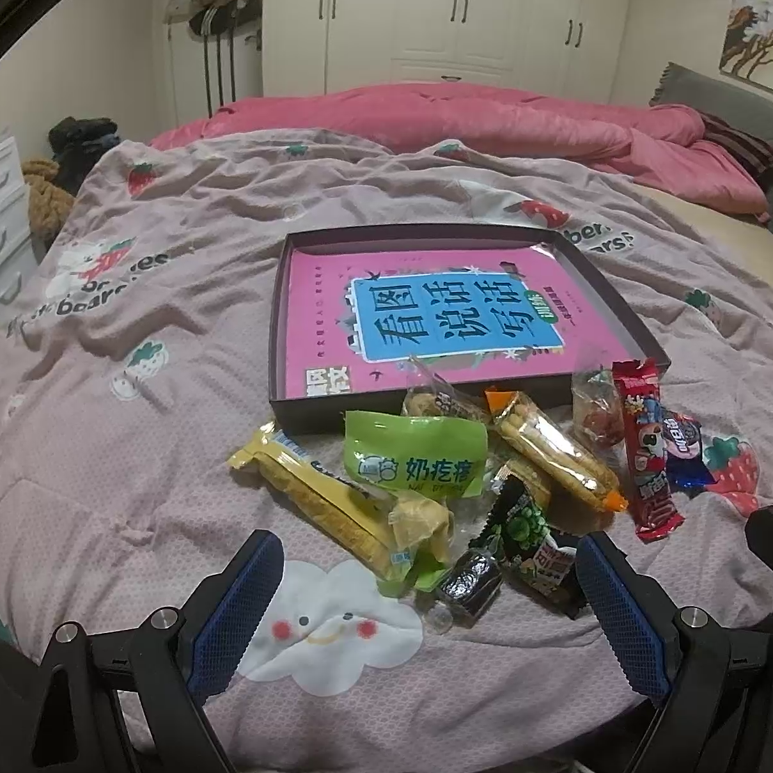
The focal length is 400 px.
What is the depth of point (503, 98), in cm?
105.4
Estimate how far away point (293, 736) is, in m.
0.141
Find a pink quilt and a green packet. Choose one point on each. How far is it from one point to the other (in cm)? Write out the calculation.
Pink quilt: at (656, 146), depth ≈ 83.6 cm
Green packet: at (435, 457), depth ≈ 19.8 cm
Offset across the image ≈ 111.1 cm
Depth offset = 83.6 − 19.8 = 63.8 cm
Distance = √(offset across the image² + depth offset²) = √(111.1² + 63.8²) = 128.1 cm
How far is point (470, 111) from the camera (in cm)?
65.1
